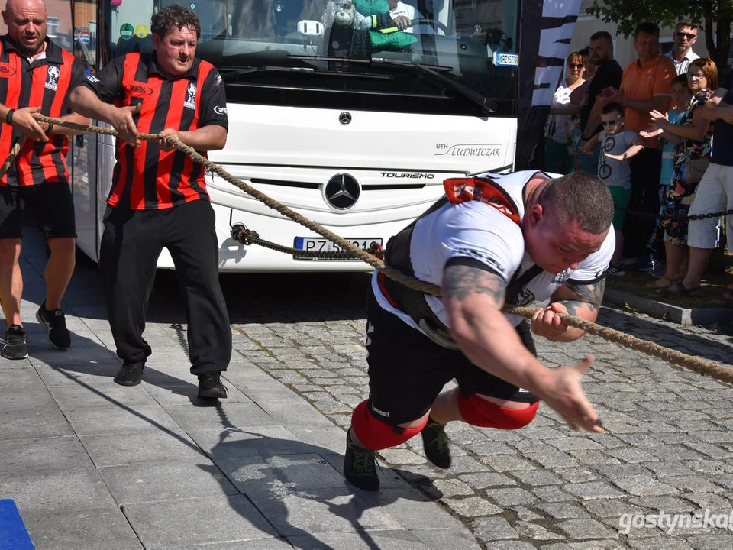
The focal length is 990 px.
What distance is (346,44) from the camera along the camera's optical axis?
277 inches

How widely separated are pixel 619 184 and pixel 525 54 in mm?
1506

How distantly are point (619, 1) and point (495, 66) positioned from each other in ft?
12.0

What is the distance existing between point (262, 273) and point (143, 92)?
4143mm

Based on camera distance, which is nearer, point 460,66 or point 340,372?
point 340,372

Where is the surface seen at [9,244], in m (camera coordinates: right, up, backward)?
(-2.13, 0.18, -5.92)

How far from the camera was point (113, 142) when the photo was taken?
663cm

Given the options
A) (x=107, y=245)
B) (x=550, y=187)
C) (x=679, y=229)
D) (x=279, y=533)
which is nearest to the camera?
(x=550, y=187)

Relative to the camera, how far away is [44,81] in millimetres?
5858

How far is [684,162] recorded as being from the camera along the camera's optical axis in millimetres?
8490

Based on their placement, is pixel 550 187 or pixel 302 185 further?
pixel 302 185

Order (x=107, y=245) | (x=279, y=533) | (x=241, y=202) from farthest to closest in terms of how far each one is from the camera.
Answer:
(x=241, y=202) → (x=107, y=245) → (x=279, y=533)

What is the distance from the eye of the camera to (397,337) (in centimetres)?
378

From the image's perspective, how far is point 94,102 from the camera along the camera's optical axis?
16.3 feet

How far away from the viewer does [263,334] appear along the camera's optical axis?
6985 mm

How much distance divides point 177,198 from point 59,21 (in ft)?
13.6

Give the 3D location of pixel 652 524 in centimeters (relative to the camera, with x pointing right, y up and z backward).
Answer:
(113, -99, -394)

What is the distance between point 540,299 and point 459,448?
1453 mm

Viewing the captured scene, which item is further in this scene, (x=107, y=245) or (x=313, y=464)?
(x=107, y=245)

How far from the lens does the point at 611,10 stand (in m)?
10.6

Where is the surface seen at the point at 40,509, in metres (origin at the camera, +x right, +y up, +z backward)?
(-1.22, -0.88, -3.71)

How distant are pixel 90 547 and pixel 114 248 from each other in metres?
2.17

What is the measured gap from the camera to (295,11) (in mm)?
6935
